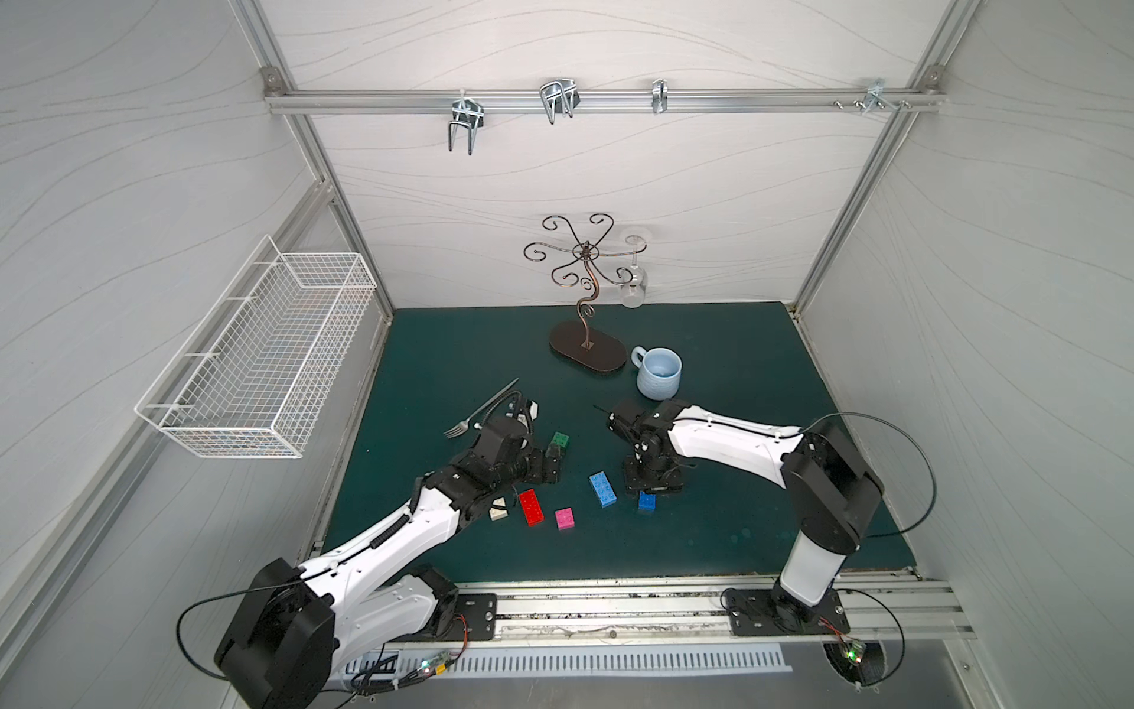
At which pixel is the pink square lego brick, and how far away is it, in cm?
(564, 517), 85.0 cm
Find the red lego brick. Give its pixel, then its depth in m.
(534, 515), 0.851 m
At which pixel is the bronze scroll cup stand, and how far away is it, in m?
(580, 346), 1.130 m
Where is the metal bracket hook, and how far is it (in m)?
(875, 96), 0.785 m
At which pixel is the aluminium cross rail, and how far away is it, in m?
(538, 100), 0.685 m
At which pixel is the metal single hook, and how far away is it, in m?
(659, 100), 0.797 m
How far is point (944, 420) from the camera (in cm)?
78.9
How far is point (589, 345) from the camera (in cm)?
112.8
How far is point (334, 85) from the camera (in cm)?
81.4
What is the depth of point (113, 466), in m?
0.51
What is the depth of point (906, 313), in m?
0.87
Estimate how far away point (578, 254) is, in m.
0.90
